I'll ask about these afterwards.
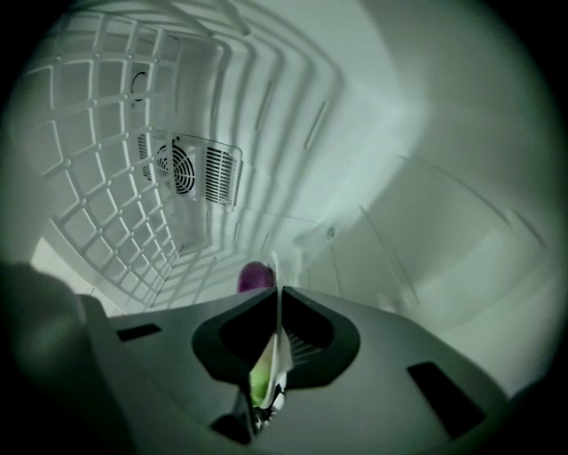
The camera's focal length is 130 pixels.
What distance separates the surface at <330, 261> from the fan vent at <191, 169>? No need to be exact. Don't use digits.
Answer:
Twenty-four centimetres
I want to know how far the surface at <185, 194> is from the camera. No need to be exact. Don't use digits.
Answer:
Nineteen centimetres
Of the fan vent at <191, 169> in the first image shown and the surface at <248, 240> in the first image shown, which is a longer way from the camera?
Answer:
The surface at <248, 240> in the first image shown
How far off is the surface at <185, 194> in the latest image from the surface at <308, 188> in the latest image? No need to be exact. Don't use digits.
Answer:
Twenty centimetres
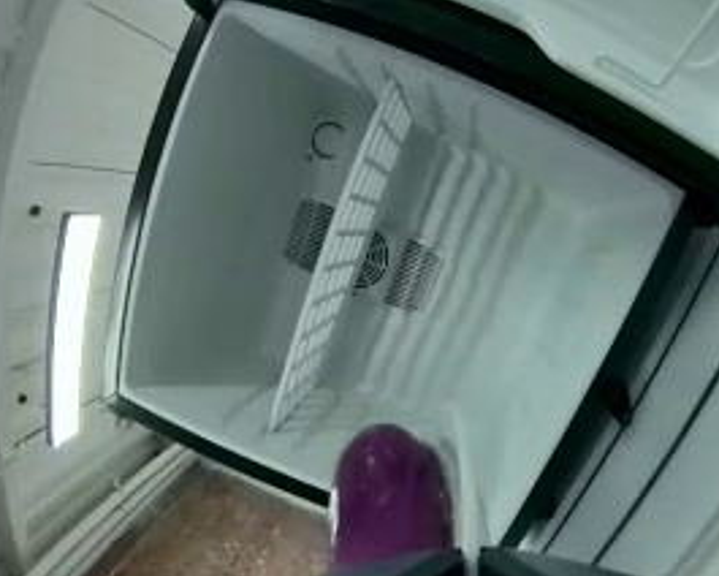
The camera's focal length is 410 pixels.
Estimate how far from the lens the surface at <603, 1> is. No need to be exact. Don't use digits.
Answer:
Nineteen centimetres
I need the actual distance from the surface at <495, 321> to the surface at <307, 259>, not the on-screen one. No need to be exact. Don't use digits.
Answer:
Twenty-seven centimetres
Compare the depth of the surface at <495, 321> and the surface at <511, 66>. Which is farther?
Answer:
The surface at <495, 321>
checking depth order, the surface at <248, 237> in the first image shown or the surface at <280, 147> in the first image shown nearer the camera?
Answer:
The surface at <280, 147> in the first image shown
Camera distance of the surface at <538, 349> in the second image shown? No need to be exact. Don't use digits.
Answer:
Forty-six centimetres
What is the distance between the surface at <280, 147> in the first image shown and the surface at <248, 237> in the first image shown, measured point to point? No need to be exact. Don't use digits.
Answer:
Eighteen centimetres
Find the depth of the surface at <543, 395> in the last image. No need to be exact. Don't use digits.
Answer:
Thirty-eight centimetres
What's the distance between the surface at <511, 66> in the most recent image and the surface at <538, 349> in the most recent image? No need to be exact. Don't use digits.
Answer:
Thirty-three centimetres
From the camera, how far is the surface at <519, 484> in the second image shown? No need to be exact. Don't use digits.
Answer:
Thirty-four centimetres
